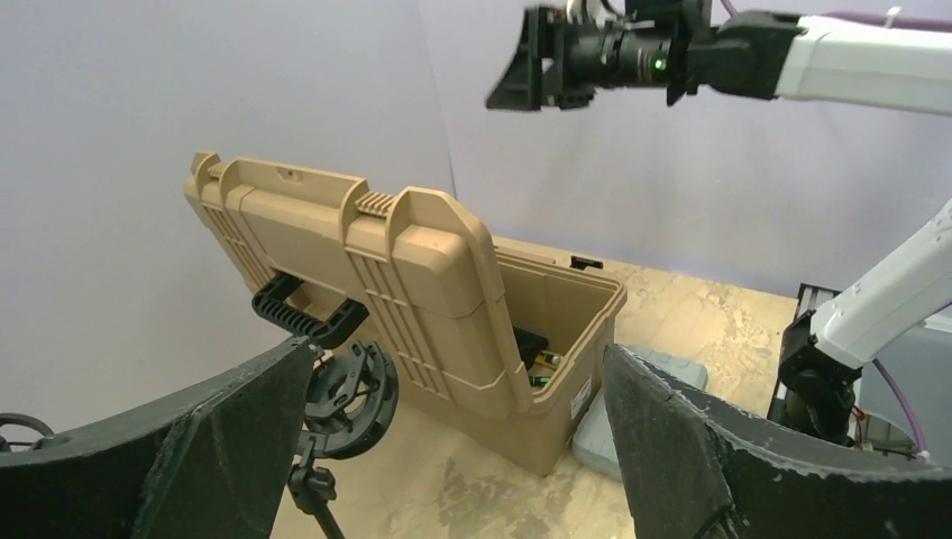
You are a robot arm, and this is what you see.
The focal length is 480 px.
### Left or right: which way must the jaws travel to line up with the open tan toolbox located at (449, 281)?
left

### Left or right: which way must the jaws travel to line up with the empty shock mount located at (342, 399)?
left

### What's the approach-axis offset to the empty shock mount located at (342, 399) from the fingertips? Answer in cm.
8 centimetres

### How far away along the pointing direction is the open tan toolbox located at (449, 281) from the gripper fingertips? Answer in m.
0.15 metres

